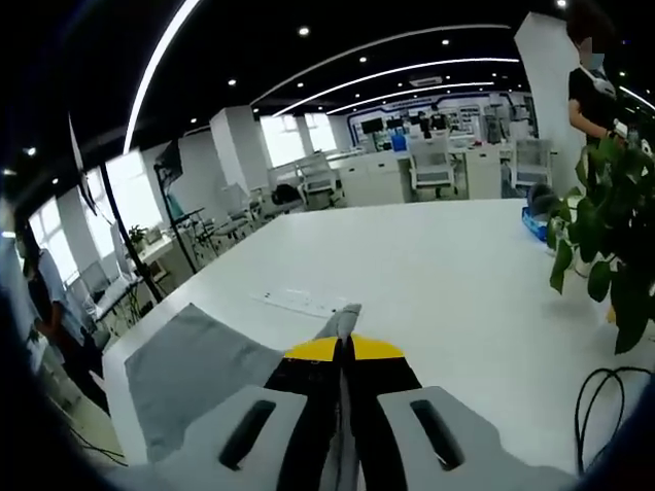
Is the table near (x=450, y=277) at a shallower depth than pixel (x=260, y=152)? yes
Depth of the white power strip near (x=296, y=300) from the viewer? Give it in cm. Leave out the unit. 48.7
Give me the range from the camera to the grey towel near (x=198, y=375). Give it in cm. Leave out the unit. 32.3
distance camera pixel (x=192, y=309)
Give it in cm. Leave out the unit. 55.2
